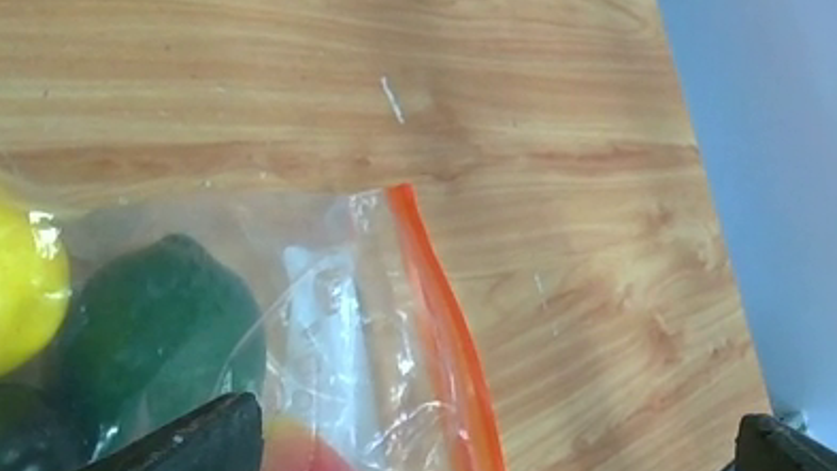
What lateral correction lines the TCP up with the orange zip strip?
left: 0.4 in
